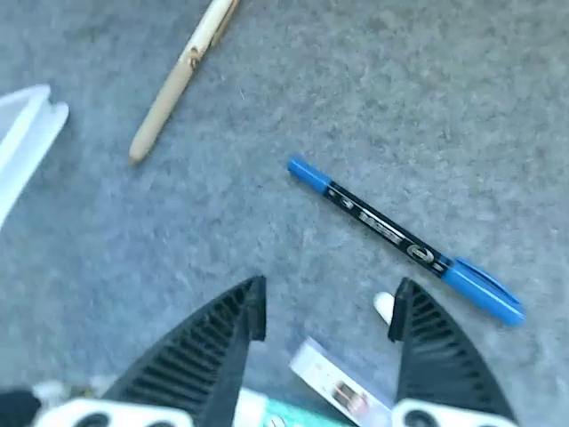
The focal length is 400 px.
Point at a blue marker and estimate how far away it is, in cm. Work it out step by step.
Position in the image: (405, 240)
Edge pixels: (296, 157), (524, 319)
Size in the image = sqrt((524 - 296)^2 + (319 - 157)^2) = 280 px
Actual size: about 14.2 cm
Distance from the camera = focal length * actual size / size in the image = 400 * 14.2 / 280 = 20.3 cm
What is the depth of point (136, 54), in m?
0.263
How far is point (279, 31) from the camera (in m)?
0.249
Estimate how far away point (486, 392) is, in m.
0.083
